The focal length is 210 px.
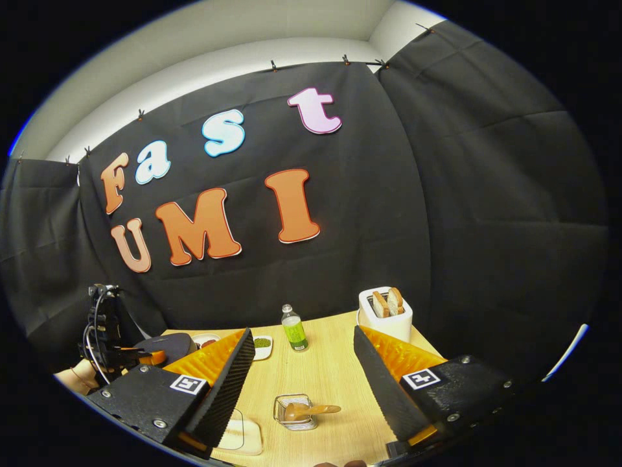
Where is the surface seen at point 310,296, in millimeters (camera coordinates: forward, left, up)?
(819, -1, -294)

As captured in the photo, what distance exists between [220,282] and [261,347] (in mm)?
354

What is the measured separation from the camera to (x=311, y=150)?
0.741m

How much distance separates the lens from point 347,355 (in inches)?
20.29

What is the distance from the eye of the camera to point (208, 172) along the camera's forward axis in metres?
0.730

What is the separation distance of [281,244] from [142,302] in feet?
3.196

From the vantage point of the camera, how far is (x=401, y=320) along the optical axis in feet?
1.390

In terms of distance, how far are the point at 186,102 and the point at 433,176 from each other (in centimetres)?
116.8

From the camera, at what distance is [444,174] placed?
0.626m

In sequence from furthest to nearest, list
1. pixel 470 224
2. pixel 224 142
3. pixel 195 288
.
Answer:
1. pixel 195 288
2. pixel 224 142
3. pixel 470 224

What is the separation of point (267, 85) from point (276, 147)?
379mm

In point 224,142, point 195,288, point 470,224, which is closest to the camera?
point 470,224

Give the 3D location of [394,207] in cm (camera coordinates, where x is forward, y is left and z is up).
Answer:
(77.4, -33.1, 11.9)

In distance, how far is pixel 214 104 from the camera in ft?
2.261

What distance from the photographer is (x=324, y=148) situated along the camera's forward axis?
0.743m

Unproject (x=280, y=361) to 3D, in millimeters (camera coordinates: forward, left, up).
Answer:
(540, 93, -462)

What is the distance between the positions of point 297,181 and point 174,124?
0.686 metres

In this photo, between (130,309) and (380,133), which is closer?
(380,133)

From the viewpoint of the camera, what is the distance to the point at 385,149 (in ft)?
2.435

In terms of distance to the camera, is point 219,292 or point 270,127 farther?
point 219,292

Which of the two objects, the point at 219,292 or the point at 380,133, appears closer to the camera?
the point at 380,133

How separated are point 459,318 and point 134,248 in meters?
1.537

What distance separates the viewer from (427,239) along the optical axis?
793mm
